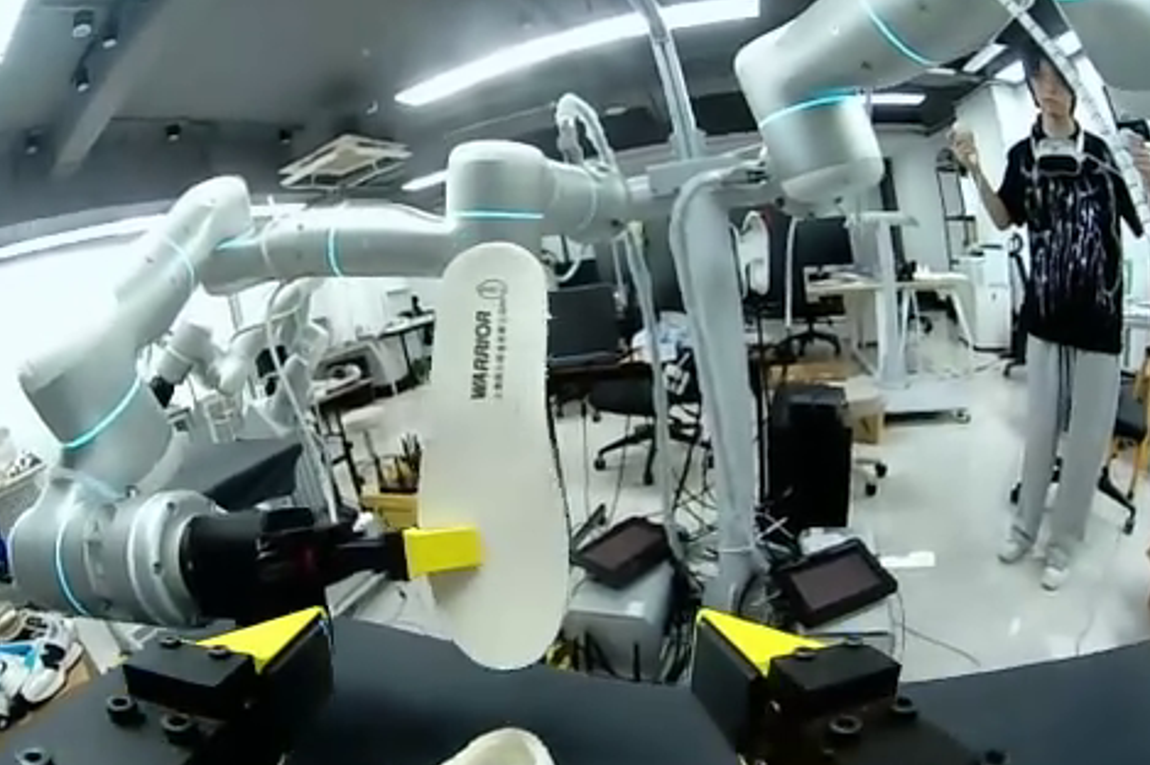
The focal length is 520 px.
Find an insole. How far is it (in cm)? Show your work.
Location: (491, 479)
Opposite edges: (425, 462), (549, 451)
Size in pixels = √((549 - 425)² + (462 - 451)²) = 124 px
True size ≈ 7.1 cm
Distance = focal length × true size / size in pixels = 520 × 7.1 / 124 = 29.8 cm
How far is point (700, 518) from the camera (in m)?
1.456
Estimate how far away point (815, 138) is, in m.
0.378
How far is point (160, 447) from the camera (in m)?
0.349
